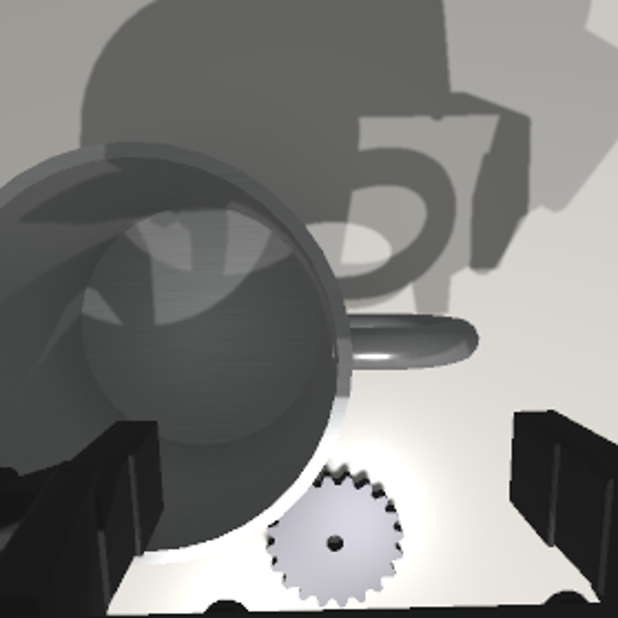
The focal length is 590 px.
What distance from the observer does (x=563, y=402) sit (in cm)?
21.3

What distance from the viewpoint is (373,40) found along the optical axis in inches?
8.07

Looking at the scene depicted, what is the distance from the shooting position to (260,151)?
0.674ft

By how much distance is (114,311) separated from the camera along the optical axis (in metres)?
0.203

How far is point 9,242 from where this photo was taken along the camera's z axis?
0.134 meters

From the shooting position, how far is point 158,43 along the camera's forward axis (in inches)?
7.99

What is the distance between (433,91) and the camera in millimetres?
206

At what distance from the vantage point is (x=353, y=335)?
0.135m

